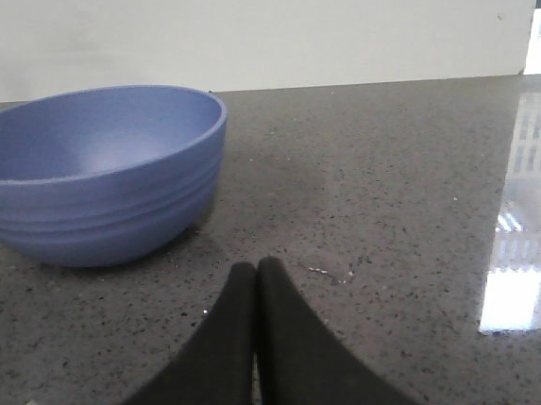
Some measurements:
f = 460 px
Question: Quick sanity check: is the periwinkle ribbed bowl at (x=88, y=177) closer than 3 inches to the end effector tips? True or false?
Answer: false

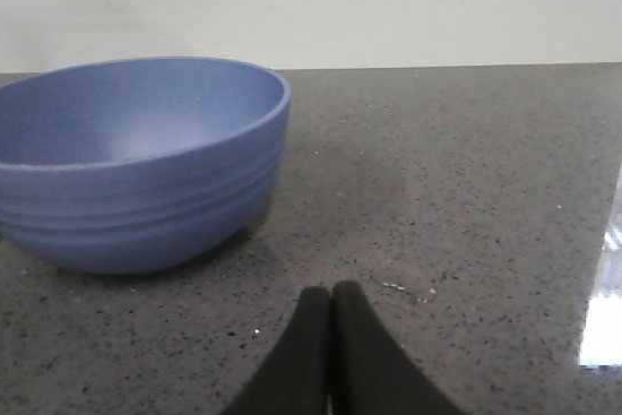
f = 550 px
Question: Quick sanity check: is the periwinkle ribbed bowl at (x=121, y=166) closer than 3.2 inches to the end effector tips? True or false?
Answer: false

